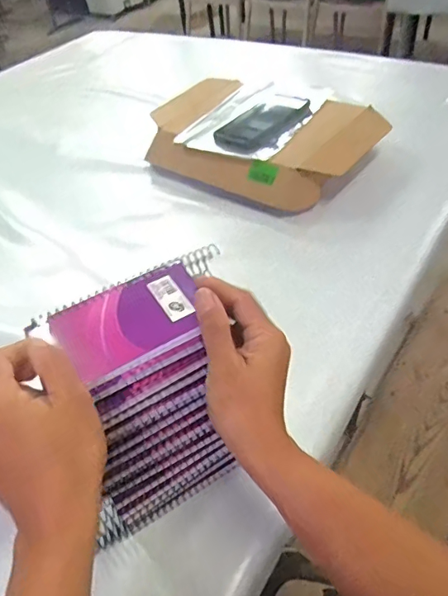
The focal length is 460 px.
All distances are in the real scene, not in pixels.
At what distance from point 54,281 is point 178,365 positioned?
1.363ft

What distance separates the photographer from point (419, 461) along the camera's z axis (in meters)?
1.03

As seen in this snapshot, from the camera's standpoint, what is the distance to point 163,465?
0.37 m

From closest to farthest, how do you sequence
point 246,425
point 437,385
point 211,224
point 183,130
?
point 246,425 → point 211,224 → point 183,130 → point 437,385

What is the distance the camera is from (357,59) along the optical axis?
3.562ft

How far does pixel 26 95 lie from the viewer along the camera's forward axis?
3.404ft

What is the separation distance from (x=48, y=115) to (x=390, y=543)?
3.451ft

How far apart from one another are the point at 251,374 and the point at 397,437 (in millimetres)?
887

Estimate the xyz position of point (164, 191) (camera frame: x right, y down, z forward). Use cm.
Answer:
(-9.7, -17.6, 75.8)

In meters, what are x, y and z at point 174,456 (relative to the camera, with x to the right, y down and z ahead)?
(-0.039, 0.127, 0.369)

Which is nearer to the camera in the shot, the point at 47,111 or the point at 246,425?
the point at 246,425

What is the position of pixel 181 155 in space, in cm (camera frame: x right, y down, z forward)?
(-7.0, -23.6, 76.2)

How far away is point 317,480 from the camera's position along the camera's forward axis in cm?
29.8

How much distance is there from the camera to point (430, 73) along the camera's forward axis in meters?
1.00

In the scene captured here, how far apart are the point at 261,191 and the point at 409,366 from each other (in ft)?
2.42

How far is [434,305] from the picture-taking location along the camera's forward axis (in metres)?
1.39

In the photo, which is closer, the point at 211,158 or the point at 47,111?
the point at 211,158

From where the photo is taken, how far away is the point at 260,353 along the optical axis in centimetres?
30.9

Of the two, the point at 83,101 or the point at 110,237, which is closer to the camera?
the point at 110,237

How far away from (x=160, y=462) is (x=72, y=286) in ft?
1.20

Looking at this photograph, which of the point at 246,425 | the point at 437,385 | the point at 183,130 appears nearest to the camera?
the point at 246,425

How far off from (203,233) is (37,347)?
16.79 inches

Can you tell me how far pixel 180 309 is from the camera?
1.099 feet
